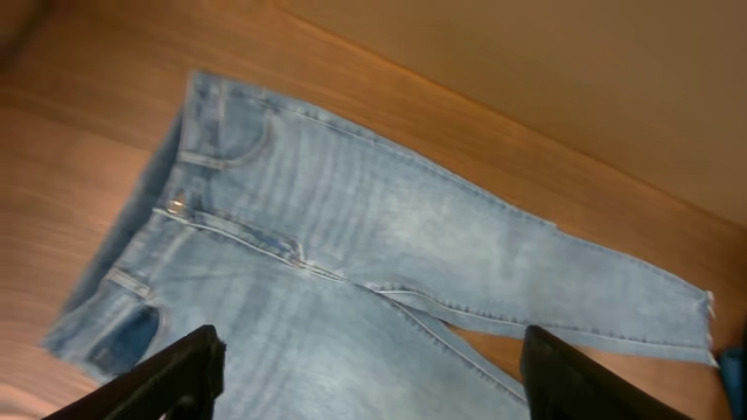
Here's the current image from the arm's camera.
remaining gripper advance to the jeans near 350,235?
37.4 centimeters.
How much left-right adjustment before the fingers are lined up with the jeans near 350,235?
3.2 centimeters to the left.
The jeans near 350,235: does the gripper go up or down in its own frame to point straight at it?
Down.
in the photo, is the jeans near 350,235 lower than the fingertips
No.
